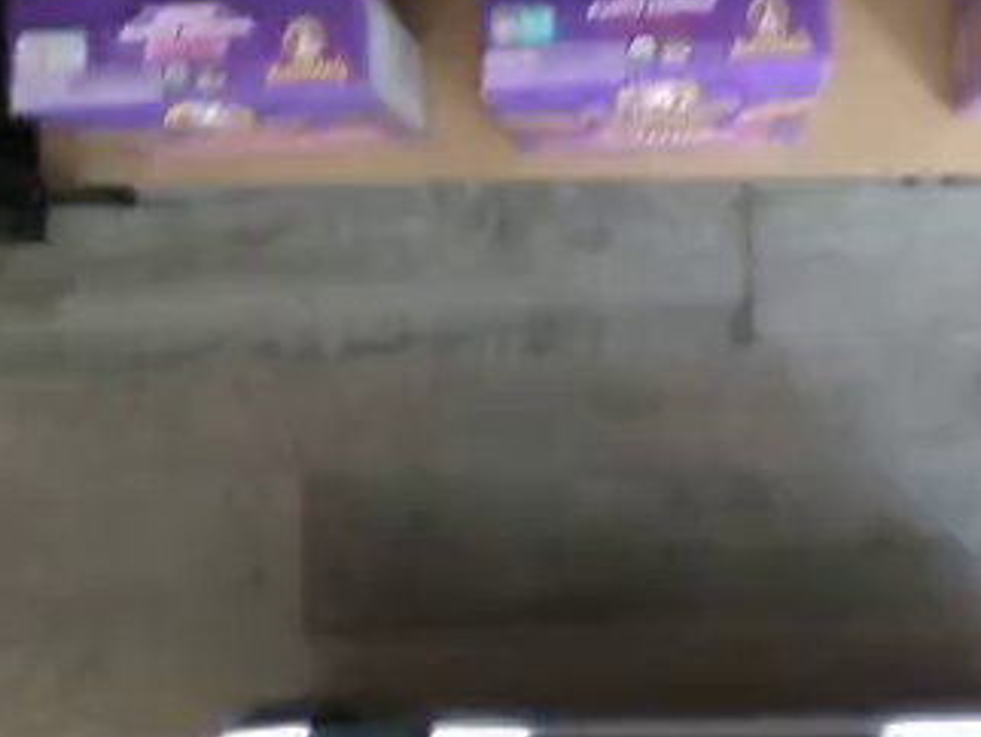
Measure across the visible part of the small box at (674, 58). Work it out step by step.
True span ≈ 13.8 cm
Edges: (481, 69), (831, 50)
Apparent span = √((831 − 481)² + (69 − 50)²) = 351 px
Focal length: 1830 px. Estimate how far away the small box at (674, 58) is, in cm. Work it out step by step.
Depth = focal length × true span ÷ apparent span = 1830 × 13.8 ÷ 351 = 71.9 cm
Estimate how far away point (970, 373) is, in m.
0.993
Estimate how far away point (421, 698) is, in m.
0.976
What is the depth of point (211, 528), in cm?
98.1
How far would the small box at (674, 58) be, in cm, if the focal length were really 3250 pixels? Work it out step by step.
Depth = focal length × true span ÷ apparent span = 3250 × 13.8 ÷ 351 = 127.8 cm
